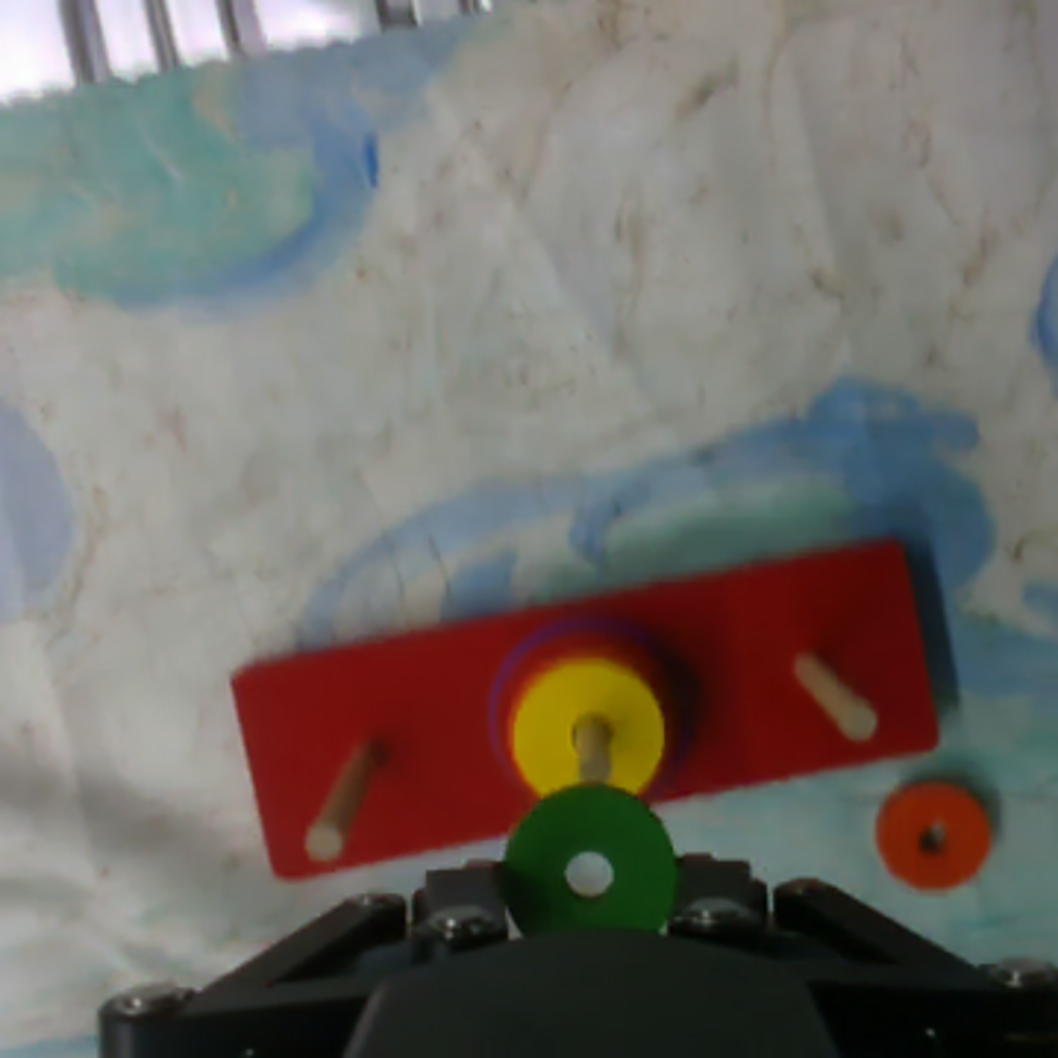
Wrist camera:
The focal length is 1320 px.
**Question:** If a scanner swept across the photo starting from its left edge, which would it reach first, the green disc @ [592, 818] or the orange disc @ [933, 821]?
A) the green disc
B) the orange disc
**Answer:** A)

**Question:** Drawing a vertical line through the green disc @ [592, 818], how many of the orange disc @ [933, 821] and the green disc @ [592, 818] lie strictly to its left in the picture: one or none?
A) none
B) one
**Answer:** A)

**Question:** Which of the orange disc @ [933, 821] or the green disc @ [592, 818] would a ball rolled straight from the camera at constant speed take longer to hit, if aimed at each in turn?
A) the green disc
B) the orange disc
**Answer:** B)

